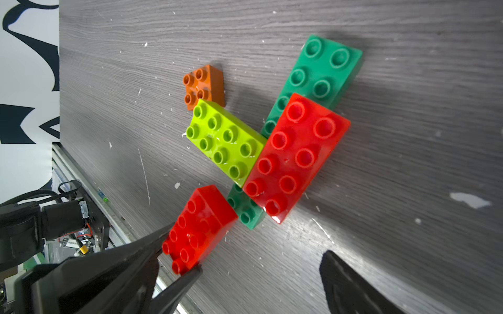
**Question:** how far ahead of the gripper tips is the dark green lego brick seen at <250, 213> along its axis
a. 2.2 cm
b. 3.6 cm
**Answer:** b

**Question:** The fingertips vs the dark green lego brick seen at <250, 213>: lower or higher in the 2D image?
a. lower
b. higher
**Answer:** a

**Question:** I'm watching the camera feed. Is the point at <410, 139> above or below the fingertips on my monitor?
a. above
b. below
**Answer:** a

